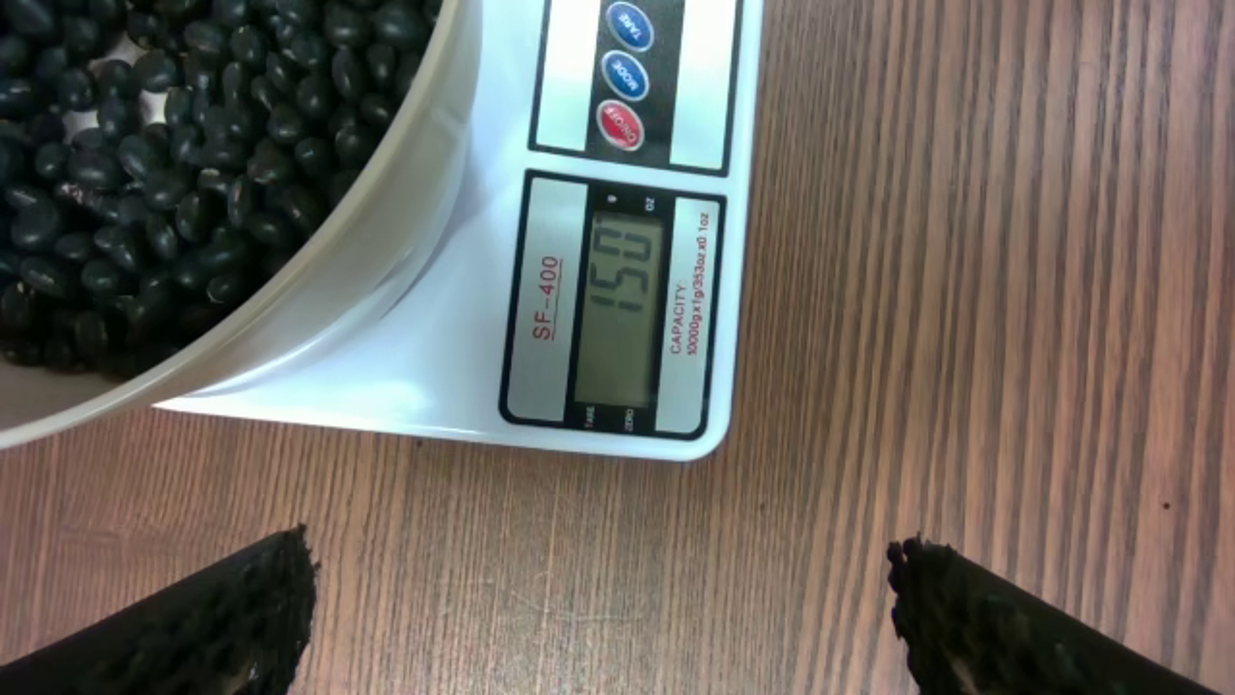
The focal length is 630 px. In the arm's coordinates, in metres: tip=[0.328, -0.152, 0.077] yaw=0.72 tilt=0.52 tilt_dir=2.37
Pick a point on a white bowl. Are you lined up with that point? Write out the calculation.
White bowl: at (361, 259)
Spot straight below the gripper: (629, 485)
Offset right in the picture ≈ -0.041 m
Offset up in the picture ≈ 0.048 m
Picture right, in the arm's axes = (cos(yaw), sin(yaw)) = (cos(0.72), sin(0.72)) = (0.752, 0.659)
Picture up, in the arm's axes = (-sin(yaw), cos(yaw)) = (-0.659, 0.752)
Move = offset right · picture right + offset up · picture up = -0.041 · (0.752, 0.659) + 0.048 · (-0.659, 0.752) = (-0.062, 0.009) m
New position = tip + move = (0.328, -0.152) + (-0.062, 0.009) = (0.266, -0.143) m
Length of the move = √((-0.062)² + 0.009²) = 0.063 m
Lined up (within 0.02 m)? 0.063 ≥ 0.02, so no
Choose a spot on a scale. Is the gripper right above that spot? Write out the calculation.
Scale: at (554, 340)
Spot straight below the gripper: (629, 485)
Offset right in the picture ≈ -0.020 m
Offset up in the picture ≈ 0.040 m
Picture right, in the arm's axes = (cos(yaw), sin(yaw)) = (cos(0.72), sin(0.72)) = (0.752, 0.659)
Picture up, in the arm's axes = (-sin(yaw), cos(yaw)) = (-0.659, 0.752)
Move = offset right · picture right + offset up · picture up = -0.020 · (0.752, 0.659) + 0.040 · (-0.659, 0.752) = (-0.041, 0.017) m
New position = tip + move = (0.328, -0.152) + (-0.041, 0.017) = (0.287, -0.135) m
Length of the move = √((-0.041)² + 0.017²) = 0.044 m
Lined up (within 0.02 m)? 0.044 ≥ 0.02, so no
